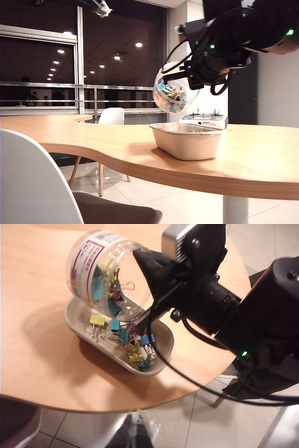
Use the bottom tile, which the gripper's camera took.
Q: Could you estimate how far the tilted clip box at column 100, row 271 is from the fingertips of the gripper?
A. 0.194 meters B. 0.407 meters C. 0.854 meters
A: A.
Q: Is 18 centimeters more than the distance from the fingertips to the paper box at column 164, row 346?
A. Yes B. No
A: B.
